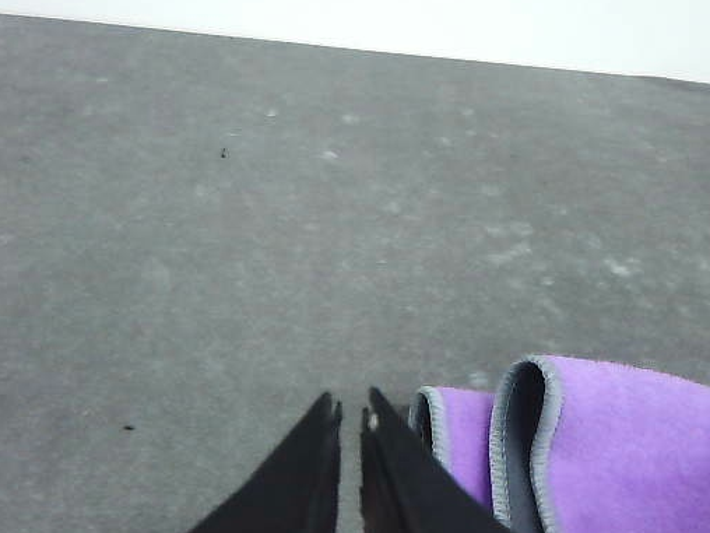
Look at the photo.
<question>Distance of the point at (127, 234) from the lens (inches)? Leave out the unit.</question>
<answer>14.1</answer>
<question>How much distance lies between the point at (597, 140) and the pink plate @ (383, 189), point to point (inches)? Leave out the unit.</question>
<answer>Not in this picture.</answer>
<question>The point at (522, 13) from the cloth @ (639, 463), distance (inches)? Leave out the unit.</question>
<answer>22.3</answer>
